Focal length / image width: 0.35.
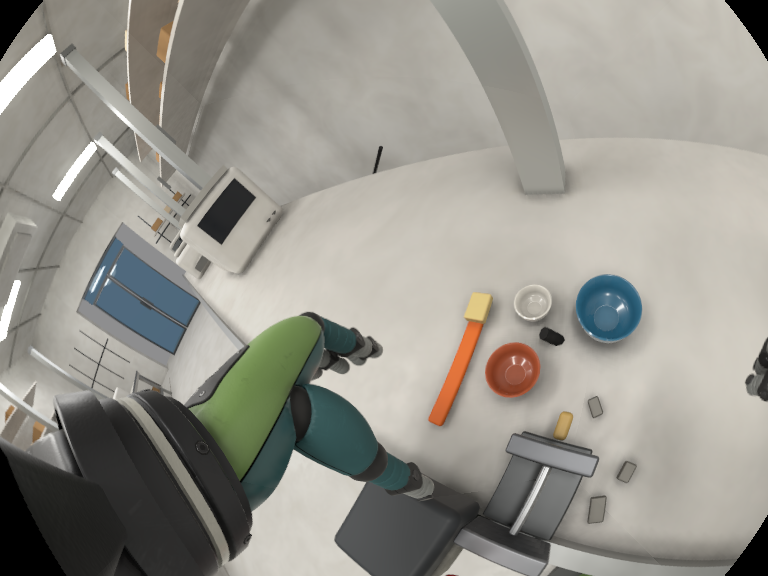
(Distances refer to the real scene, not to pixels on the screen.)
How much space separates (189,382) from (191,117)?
4.122 m

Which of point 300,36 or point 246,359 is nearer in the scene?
point 246,359

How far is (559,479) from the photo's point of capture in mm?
233

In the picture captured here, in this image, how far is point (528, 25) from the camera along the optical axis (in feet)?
2.320

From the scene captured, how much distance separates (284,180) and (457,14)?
10.770ft

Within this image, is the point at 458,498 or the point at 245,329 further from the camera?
the point at 245,329

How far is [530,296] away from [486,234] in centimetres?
20.2

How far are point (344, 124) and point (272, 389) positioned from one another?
229.5cm

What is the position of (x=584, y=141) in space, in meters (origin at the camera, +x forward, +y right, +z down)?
(0.518, 0.554, -0.405)

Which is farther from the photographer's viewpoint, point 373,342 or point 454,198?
point 454,198

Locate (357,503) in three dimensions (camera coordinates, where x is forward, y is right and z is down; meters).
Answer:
(0.255, -0.033, 0.265)

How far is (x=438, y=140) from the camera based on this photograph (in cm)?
169.4

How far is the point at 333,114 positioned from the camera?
1.834 m

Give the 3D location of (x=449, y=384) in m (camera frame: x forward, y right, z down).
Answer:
(0.425, 0.111, 0.163)

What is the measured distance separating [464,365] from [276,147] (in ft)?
9.759

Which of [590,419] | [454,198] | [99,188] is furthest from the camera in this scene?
[99,188]

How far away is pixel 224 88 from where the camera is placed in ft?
6.014

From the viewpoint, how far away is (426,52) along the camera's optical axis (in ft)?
3.627

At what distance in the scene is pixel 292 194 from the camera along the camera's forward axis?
3338mm

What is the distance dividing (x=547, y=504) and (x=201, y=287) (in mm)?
2874

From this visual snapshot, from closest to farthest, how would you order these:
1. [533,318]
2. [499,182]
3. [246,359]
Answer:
1. [246,359]
2. [533,318]
3. [499,182]

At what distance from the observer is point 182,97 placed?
4.896ft

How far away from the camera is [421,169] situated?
89.9 cm
